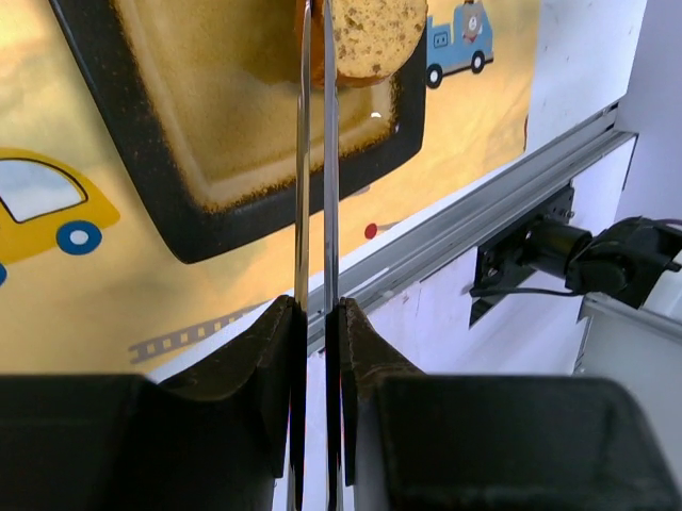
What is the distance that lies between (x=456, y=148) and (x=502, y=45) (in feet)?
0.310

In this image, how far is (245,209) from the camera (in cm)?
23.4

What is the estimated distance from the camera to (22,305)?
199 mm

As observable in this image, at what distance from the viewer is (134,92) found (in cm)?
17.8

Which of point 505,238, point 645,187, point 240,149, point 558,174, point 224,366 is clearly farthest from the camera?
point 645,187

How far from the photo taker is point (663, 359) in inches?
28.24

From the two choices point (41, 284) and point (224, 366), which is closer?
point (224, 366)

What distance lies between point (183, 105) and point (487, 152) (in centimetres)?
30.0

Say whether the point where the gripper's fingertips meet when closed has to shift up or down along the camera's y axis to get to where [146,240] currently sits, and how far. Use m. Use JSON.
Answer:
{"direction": "up", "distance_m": 0.027}

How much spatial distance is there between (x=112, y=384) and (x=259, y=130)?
221 millimetres

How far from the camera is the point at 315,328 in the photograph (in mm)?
330

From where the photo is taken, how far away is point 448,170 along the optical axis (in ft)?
1.226

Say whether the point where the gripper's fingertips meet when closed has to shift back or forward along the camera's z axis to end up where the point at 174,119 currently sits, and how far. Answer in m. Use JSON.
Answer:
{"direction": "forward", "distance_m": 0.052}

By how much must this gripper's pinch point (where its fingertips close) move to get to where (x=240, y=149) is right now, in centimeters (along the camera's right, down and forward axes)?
(-4.6, -7.8, 8.4)

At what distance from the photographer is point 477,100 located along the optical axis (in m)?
0.364

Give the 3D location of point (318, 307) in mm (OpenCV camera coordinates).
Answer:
(-12, 37, 329)

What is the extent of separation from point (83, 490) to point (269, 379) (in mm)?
51

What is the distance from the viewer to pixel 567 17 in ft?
1.333

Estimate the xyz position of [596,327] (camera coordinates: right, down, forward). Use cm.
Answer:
(50.7, 13.1, 79.8)

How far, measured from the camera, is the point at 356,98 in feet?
0.883

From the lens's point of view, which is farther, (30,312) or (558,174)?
(558,174)

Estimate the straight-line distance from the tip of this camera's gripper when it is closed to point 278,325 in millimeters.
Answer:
39

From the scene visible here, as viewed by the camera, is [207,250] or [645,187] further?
[645,187]

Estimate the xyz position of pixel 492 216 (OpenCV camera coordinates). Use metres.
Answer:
(0.177, -0.048, 0.462)

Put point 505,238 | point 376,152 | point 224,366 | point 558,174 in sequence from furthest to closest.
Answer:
point 558,174
point 505,238
point 376,152
point 224,366

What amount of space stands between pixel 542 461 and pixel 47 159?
21.7 cm

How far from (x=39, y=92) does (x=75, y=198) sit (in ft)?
0.155
